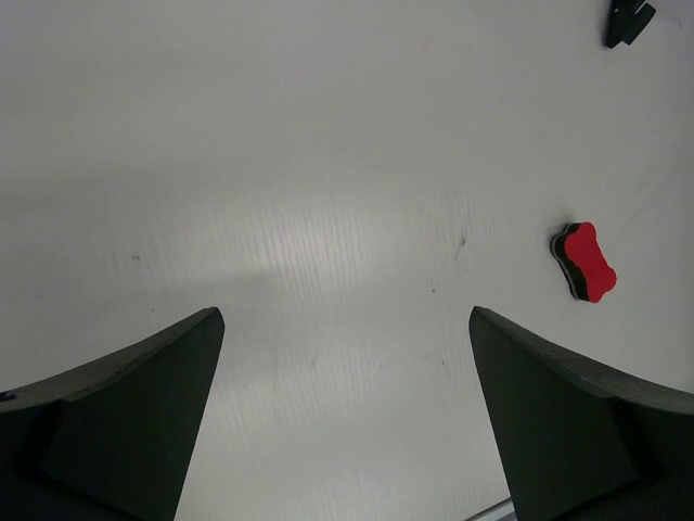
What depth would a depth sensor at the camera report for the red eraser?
14.6 inches.
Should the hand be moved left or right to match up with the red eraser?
Right.
